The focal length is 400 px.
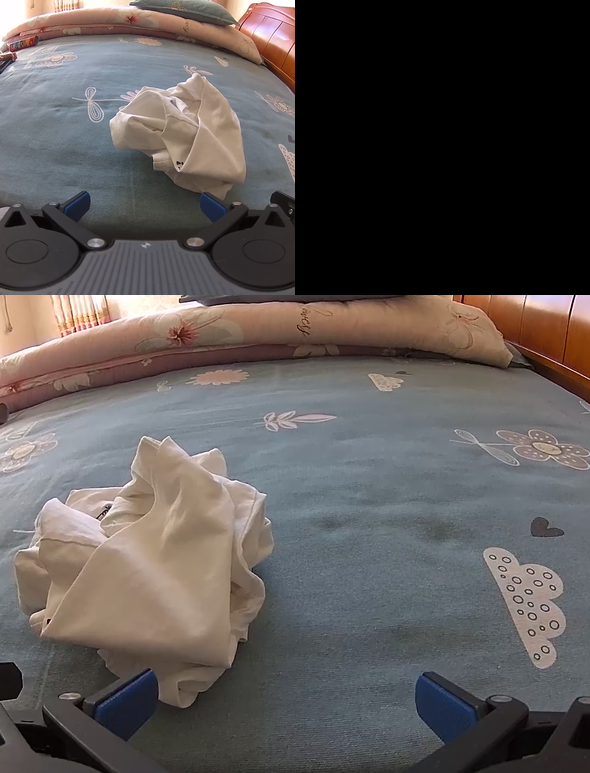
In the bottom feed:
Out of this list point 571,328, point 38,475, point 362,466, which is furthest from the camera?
point 571,328

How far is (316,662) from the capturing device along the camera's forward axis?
26.6 centimetres

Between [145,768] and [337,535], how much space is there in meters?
0.329

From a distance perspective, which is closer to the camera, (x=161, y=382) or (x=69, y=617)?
(x=69, y=617)

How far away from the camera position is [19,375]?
1013mm

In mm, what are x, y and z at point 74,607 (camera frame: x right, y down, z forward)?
(-136, 42, 217)

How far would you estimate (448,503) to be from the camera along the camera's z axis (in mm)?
412

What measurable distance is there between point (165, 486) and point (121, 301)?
2729 millimetres

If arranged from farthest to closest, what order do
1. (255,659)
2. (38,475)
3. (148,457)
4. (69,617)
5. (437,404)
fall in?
1. (437,404)
2. (38,475)
3. (148,457)
4. (255,659)
5. (69,617)

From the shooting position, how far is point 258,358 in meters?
1.033

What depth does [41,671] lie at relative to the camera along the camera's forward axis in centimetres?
26.8

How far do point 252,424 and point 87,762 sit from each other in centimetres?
60.6

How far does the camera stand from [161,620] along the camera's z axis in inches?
8.79

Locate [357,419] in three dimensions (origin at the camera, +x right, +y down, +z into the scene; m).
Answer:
(0.100, -0.185, 0.618)

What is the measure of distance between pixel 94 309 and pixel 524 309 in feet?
8.144

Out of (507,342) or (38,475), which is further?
(507,342)

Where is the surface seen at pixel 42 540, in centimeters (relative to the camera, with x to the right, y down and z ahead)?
(-17.3, 0.0, 23.6)

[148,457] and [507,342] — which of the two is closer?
[148,457]

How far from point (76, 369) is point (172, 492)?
3.530 feet

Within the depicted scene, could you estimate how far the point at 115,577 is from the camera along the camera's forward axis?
23.2 centimetres

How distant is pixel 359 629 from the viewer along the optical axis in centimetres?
28.6

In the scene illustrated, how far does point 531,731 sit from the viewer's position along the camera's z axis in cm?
7.1

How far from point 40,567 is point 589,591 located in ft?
1.528
